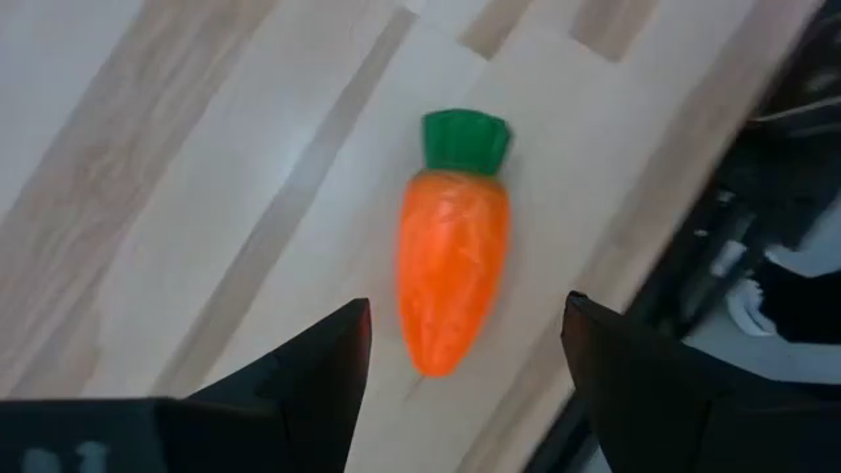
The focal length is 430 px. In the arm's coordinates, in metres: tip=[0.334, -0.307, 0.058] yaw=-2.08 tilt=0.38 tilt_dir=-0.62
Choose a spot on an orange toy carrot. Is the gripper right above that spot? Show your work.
Orange toy carrot: at (454, 222)
Where the gripper would land: (452, 302)
Error right in the image ≈ 0.000 m
Error up in the image ≈ 0.026 m
Image right, in the arm's axes = (cos(yaw), sin(yaw)) = (cos(-2.08), sin(-2.08)) = (-0.487, -0.873)
Image up, in the arm's axes = (-sin(yaw), cos(yaw)) = (0.873, -0.487)
Move = error right × image right + error up × image up = 0.000 × (-0.487, -0.873) + 0.026 × (0.873, -0.487) = (0.023, -0.013) m
Target = tip + move = (0.334, -0.307) + (0.023, -0.013) = (0.357, -0.320) m
Distance to move = √(0.023² + (-0.013)²) = 0.026 m
Lined up (within 0.02 m)? 0.026 ≥ 0.02, so no
